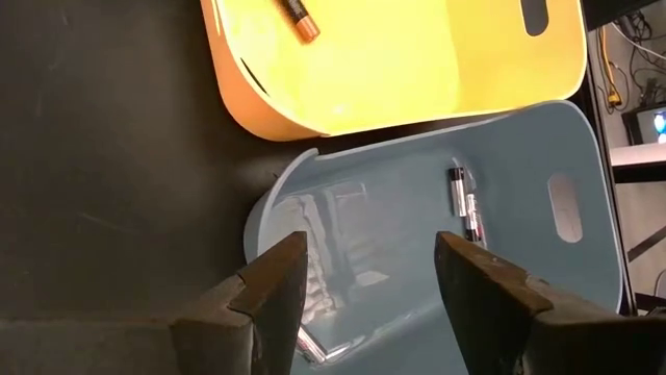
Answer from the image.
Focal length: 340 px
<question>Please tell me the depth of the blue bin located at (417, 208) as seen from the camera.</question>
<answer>Approx. 12.4 in</answer>
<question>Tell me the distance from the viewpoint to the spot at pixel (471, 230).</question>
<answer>Approx. 13.3 in</answer>
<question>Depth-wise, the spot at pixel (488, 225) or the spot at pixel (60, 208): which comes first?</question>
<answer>The spot at pixel (60, 208)</answer>
